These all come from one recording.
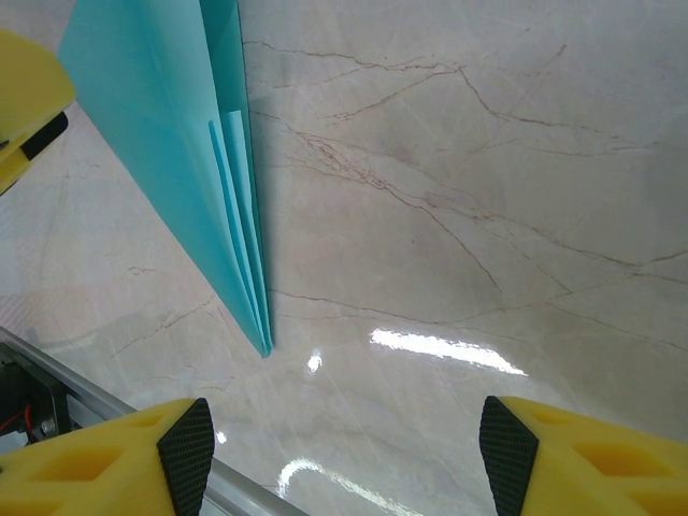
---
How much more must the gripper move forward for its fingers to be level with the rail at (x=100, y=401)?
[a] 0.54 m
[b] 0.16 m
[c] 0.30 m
[b]
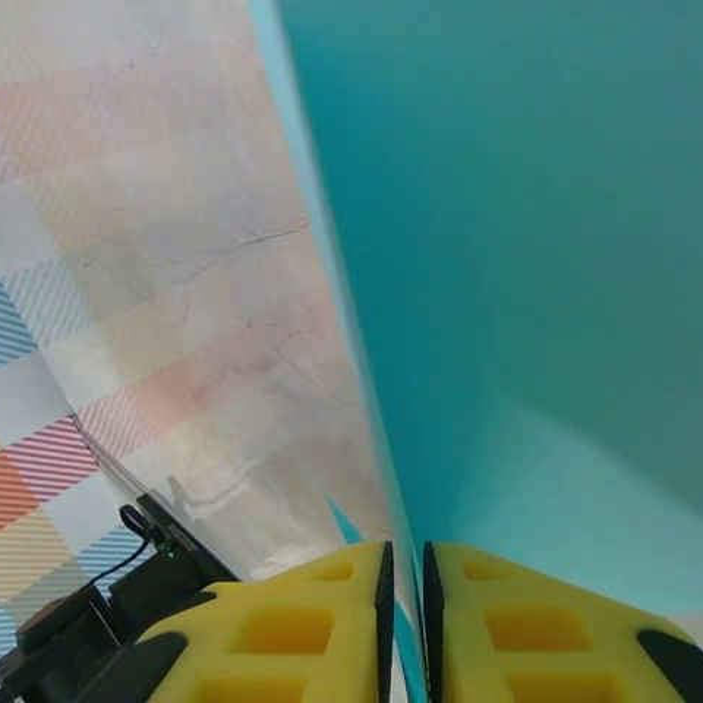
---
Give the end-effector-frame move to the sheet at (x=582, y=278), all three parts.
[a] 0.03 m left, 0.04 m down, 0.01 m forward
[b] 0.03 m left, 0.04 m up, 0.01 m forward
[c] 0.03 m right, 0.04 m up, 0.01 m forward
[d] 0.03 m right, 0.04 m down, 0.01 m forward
[c]
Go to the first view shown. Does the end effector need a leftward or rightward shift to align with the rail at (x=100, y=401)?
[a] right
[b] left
[b]
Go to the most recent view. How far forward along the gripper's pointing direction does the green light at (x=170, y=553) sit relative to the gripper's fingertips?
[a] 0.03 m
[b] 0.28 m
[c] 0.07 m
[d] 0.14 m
[b]
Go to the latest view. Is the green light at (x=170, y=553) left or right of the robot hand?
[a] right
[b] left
[b]
